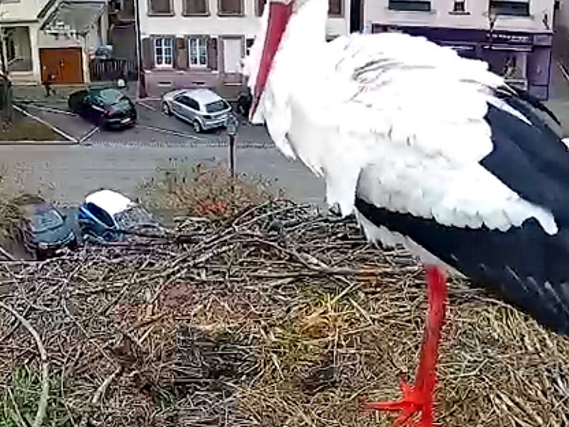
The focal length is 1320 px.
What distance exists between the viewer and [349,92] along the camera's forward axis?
5.14 metres

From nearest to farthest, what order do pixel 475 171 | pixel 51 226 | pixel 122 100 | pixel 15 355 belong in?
pixel 475 171 → pixel 15 355 → pixel 51 226 → pixel 122 100

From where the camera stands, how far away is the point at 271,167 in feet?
52.7

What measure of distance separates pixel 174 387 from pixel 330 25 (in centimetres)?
1207

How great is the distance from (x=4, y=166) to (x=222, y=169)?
9.13 feet

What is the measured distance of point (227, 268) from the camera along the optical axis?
733 centimetres

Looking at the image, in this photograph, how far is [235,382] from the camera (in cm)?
651

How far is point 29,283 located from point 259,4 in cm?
1122

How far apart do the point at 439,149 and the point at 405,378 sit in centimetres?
183

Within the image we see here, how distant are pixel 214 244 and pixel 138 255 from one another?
0.43 metres

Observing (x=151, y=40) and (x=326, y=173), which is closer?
(x=326, y=173)

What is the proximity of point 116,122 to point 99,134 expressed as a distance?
0.28m

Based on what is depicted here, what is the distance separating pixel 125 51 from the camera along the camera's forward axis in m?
20.3

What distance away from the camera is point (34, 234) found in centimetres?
1343

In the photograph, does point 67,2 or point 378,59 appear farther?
point 67,2

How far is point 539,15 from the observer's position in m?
17.6

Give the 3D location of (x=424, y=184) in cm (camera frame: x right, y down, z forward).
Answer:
(53, -11, 500)

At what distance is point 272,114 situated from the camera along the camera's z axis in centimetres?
511

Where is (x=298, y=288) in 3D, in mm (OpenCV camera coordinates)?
(79, 405, 7178)

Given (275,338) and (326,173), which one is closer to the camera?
(326,173)

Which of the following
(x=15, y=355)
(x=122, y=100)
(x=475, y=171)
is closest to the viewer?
(x=475, y=171)

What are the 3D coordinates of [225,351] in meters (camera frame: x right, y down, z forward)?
(-0.30, 0.69, 6.67)

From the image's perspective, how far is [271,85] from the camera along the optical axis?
5087mm
